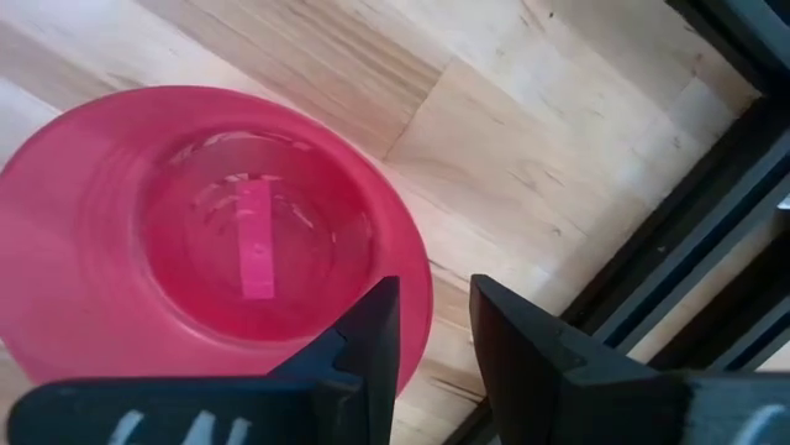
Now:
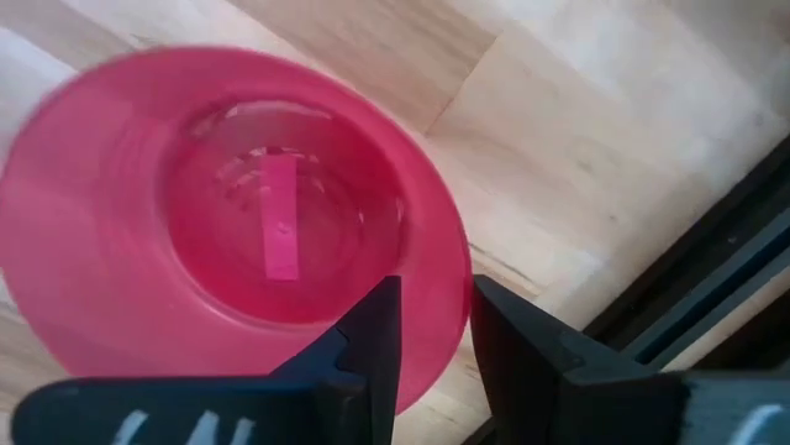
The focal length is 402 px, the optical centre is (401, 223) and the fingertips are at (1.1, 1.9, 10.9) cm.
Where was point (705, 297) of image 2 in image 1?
[643, 301]
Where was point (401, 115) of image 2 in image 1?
[360, 142]
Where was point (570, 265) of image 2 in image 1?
[522, 276]
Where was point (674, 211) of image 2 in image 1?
[613, 225]
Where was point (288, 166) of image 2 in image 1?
[262, 190]
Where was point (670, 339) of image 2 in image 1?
[618, 340]
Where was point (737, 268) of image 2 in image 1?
[668, 274]
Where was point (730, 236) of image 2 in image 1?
[659, 245]
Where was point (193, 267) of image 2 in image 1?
[171, 290]
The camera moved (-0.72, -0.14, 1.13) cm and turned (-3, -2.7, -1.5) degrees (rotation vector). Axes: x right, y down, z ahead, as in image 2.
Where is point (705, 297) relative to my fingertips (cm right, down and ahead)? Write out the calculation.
Same point in image 1: (643, 301)
Lens distortion: small
With the camera's turn undone = (643, 301) rotated by (3, 2.7, 1.5) degrees = (665, 288)
Parallax in x = 665 - 705 = -40 px
Pixels from centre = 665 - 401 = 264 px
Depth = (focal length * move right - pixels from centre * move ahead) / parallax = (402 * (-0.72) - 264 * 1.13) / (-40) = (-289.44 - 298.32) / (-40) = -587.76 / (-40) = 14.7 cm
Right of the camera: about 11.3 cm
Down from the camera: about 2.7 cm
From the fingertips = (right, down, depth) - fingertips = (11.3, 2.7, 14.7) - (1.1, 1.9, 10.9) = (10.2, 0.8, 3.8) cm
Between the fingers? no
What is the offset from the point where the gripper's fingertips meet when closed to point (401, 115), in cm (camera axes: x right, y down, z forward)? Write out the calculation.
Same point in image 1: (360, 142)
Lens distortion: small
With the camera's turn undone = (360, 142) rotated by (3, 2.7, 1.5) degrees = (381, 119)
Parallax in x = 381 - 401 = -20 px
Pixels from centre = 381 - 401 = -20 px
Depth = (focal length * move right - pixels from centre * move ahead) / parallax = (402 * (-0.72) - (-20) * 1.13) / (-20) = (-289.44 - (-22.6)) / (-20) = -266.84 / (-20) = 13.3 cm
Right of the camera = (x - centre x) * depth / focal length = (401 - 401) * 13.3 / 402 = 0.0 cm
Down from the camera = (y - centre y) * depth / focal length = (115 - 223) * 13.3 / 402 = -3.6 cm
From the fingertips = (right, down, depth) - fingertips = (0.0, -3.6, 13.3) - (1.1, 1.9, 10.9) = (-1.1, -5.5, 2.4) cm
Between the fingers? no
